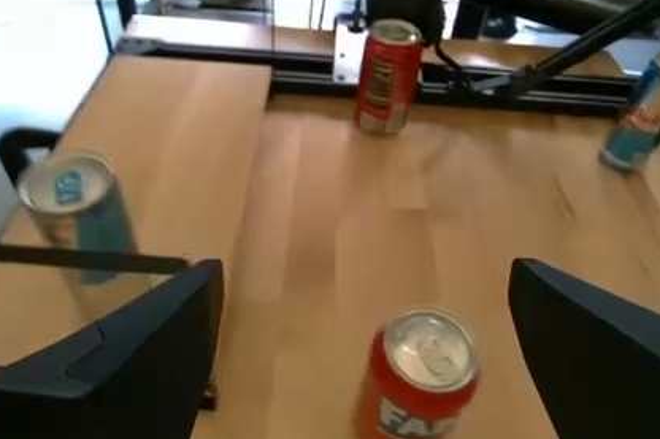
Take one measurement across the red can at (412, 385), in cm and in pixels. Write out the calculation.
Physical size: about 5.9 cm
Opposite edges: (367, 374), (470, 400)
Size in pixels = sqrt((470 - 367)^2 + (400 - 374)^2) = 106 px
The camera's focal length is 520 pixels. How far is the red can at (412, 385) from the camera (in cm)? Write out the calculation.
Distance = focal length * physical size / size in pixels = 520 * 5.9 / 106 = 28.9 cm
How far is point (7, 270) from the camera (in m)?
0.403
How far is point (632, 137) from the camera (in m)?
0.563
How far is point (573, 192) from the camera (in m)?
0.567
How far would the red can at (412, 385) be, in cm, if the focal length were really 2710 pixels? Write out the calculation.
Distance = focal length * physical size / size in pixels = 2710 * 5.9 / 106 = 150.8 cm
